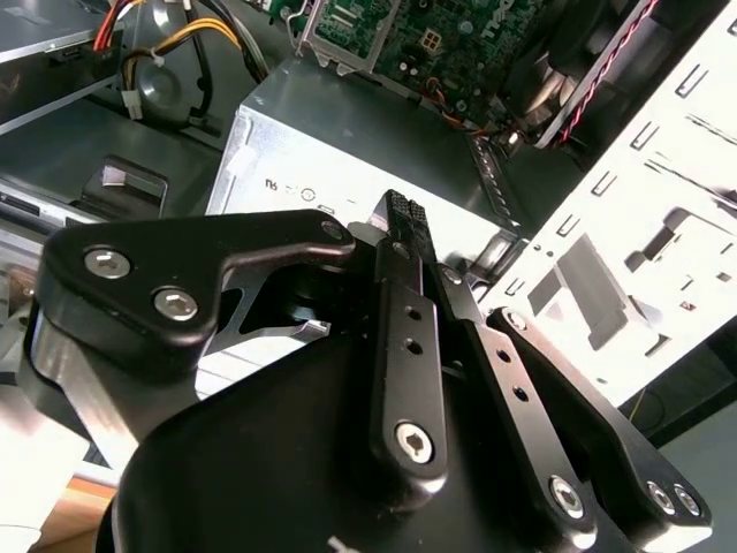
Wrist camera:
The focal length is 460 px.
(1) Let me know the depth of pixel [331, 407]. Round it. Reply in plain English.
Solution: The depth at pixel [331, 407] is 8 centimeters.
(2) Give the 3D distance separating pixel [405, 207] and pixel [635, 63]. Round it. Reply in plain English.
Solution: Straight-line distance, pixel [405, 207] to pixel [635, 63]: 10 centimeters.
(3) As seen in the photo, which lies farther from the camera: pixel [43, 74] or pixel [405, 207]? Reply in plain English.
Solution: Measured from the camera, the farther of pixel [43, 74] and pixel [405, 207] is pixel [43, 74].
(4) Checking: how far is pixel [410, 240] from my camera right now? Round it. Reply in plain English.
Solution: In camera coordinates, pixel [410, 240] has a depth of 14 centimeters.
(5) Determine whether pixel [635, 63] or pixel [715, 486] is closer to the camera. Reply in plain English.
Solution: Between pixel [635, 63] and pixel [715, 486], the one closer to the camera is pixel [635, 63].
